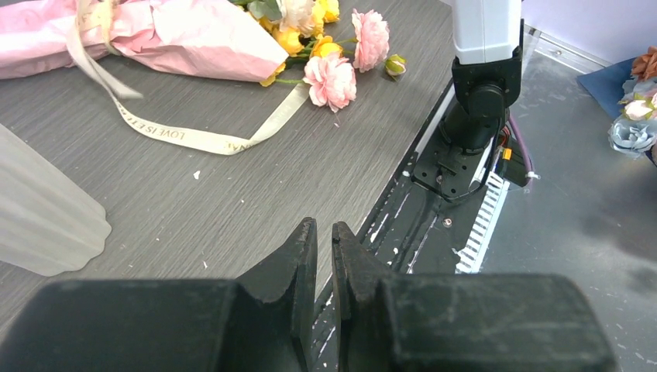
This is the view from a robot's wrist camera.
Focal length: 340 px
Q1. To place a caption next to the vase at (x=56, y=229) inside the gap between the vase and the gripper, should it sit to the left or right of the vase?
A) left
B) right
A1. B

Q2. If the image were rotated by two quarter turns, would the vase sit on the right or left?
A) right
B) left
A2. A

